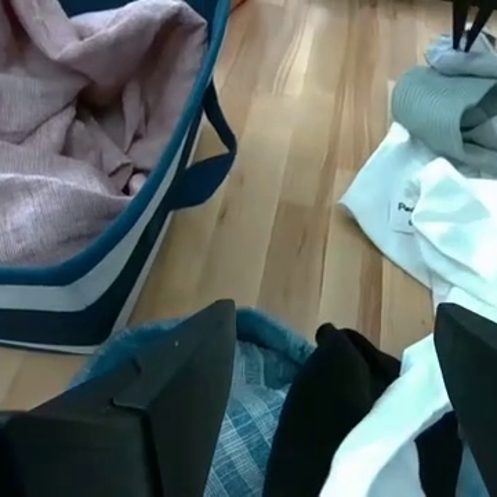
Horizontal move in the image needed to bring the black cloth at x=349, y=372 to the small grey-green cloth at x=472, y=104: right.
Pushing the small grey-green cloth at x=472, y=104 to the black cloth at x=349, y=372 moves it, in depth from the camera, closer
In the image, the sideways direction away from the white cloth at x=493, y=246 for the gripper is left.
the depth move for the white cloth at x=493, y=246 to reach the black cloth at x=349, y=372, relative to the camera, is closer
